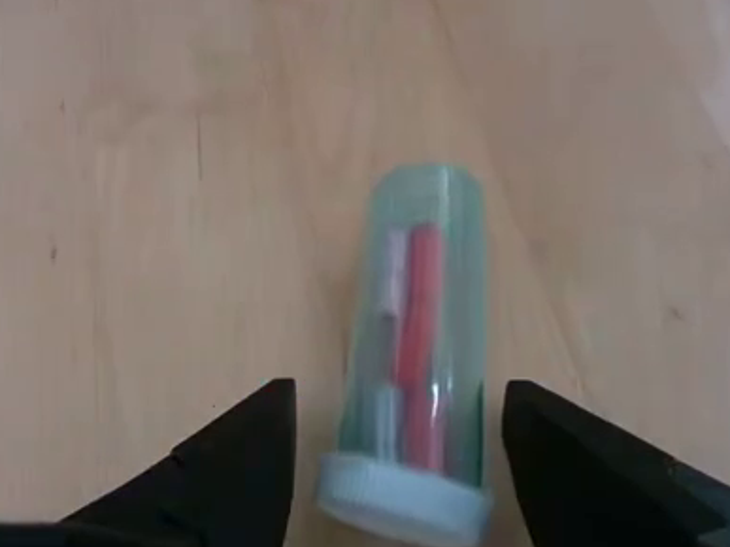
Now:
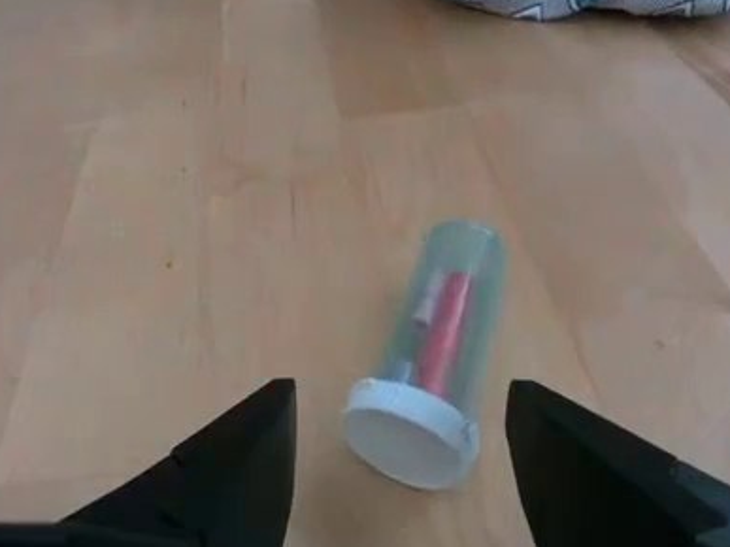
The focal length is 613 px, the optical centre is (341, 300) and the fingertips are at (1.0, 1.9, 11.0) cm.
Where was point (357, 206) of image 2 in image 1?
[282, 138]
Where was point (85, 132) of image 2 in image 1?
out of view
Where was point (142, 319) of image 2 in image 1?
[28, 337]
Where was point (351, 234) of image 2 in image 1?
[277, 183]
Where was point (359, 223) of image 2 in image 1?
[285, 164]
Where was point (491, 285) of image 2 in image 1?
[470, 247]
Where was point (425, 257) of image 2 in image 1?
[377, 215]
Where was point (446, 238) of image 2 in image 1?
[403, 185]
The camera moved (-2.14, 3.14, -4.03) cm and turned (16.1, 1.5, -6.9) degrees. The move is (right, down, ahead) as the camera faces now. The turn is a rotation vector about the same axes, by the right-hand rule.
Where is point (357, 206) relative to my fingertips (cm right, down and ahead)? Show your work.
Same point in image 1: (282, 138)
Lens distortion: small
Corrected for the turn = (282, 138) rotated by (-16.1, -1.5, 6.9) degrees = (277, 307)
Parallax in y = 307 - 206 = 101 px
Pixels from centre = 307 - 300 = 7 px
Depth = (focal length · move down - pixels from centre · move ahead) / parallax = (613 · 3.14 - 7 · (-4.03)) / 101 = (1924.82 - (-28.21)) / 101 = 1953.03 / 101 = 19.3 cm
Right of the camera = (x - centre x) · depth / focal length = (357 - 341) · 19.3 / 613 = 0.5 cm
Down from the camera = (y - centre y) · depth / focal length = (206 - 300) · 19.3 / 613 = -3.0 cm
Offset = (right, down, depth) - fingertips = (0.5, -3.0, 19.3) - (1.0, 1.9, 11.0) = (-0.5, -4.9, 8.3) cm
Would closing now pinch that exact spot? no
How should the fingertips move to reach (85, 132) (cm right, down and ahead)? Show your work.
Same point in image 1: out of view, so can't triangulate
Depth by eye ≈ 23.5 cm
Right of the camera = (x - centre x) · depth / focal length = (85 - 341) · 23.5 / 613 = -9.8 cm
Down from the camera = (y - centre y) · depth / focal length = (132 - 300) · 23.5 / 613 = -6.4 cm
Offset = (right, down, depth) - fingertips = (-9.8, -6.4, 23.5) - (1.0, 1.9, 11.0) = (-10.8, -8.3, 12.5) cm
Would closing now pinch that exact spot? no
